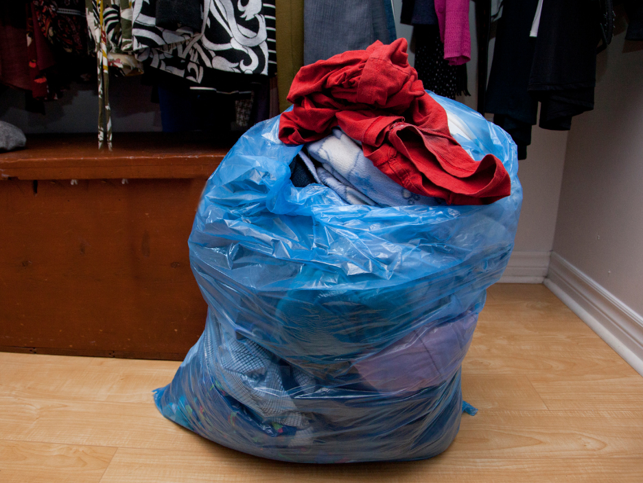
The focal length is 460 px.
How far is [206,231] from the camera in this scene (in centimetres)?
67

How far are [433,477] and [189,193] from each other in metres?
0.67

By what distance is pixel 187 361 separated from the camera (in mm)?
794

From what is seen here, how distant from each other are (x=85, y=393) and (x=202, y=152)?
1.75 feet

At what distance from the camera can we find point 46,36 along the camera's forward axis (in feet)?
3.55

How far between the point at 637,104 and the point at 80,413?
1347mm

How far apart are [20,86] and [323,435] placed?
1103 millimetres

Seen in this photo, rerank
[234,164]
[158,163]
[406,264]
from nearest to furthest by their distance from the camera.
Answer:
[406,264] → [234,164] → [158,163]

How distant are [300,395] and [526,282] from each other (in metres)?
1.04

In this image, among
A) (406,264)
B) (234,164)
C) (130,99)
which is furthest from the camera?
(130,99)

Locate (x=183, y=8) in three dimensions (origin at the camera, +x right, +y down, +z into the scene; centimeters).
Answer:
(-23, -39, 77)

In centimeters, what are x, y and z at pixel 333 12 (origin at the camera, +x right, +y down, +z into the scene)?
(2, -43, 87)

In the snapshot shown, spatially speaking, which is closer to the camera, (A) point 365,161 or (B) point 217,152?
(A) point 365,161

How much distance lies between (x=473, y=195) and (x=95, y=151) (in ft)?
2.65

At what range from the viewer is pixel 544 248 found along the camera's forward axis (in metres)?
1.43

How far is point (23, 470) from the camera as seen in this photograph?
2.33 feet

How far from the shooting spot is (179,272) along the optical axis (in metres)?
0.96

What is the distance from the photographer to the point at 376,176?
637 mm

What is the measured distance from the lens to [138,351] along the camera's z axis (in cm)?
102

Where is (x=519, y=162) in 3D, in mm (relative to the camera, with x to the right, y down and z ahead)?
(580, -231, 1361)

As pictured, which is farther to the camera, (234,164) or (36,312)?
(36,312)

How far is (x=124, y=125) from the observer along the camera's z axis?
1.42 meters

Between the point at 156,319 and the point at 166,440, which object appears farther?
the point at 156,319
